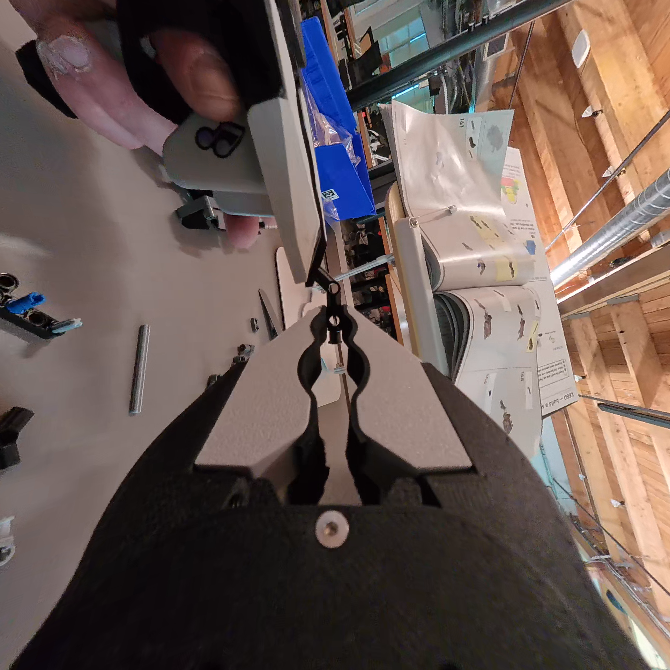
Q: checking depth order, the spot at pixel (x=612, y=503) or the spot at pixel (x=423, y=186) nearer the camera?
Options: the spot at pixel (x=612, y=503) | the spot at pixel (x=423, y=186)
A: the spot at pixel (x=423, y=186)
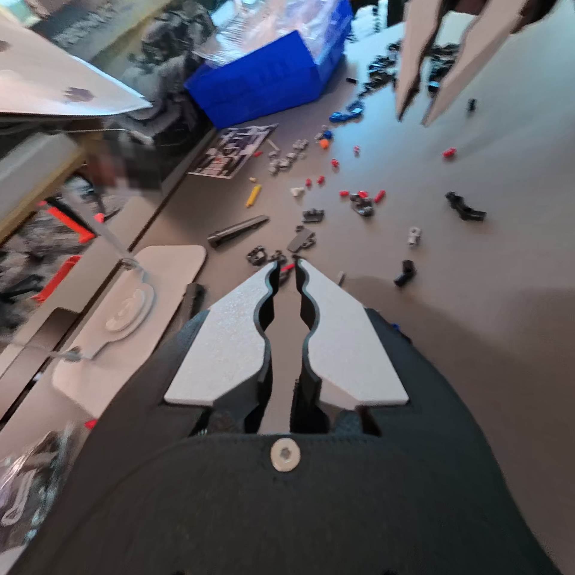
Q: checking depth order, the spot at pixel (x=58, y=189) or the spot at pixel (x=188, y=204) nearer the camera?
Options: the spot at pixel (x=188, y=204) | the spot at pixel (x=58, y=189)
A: the spot at pixel (x=58, y=189)
